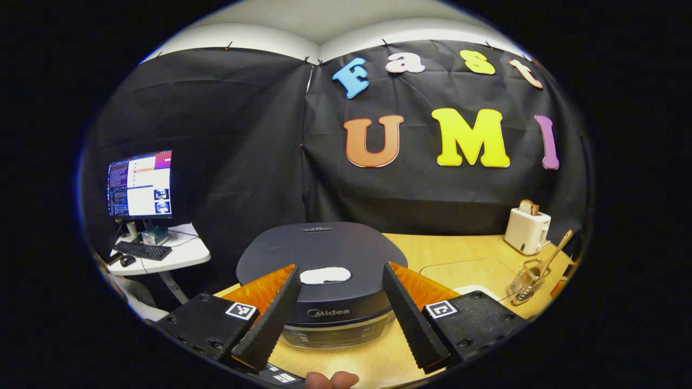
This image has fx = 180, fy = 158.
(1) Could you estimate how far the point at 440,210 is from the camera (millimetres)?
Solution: Close to 638 millimetres.
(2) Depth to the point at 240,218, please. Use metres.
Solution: About 0.782 metres.
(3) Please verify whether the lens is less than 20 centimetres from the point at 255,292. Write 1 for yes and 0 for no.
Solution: 1
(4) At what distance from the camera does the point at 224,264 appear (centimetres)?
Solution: Around 70.2 centimetres.
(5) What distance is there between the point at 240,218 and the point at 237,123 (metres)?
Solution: approx 0.572 metres
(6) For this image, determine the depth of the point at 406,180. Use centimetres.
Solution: Depth: 68.9 centimetres.
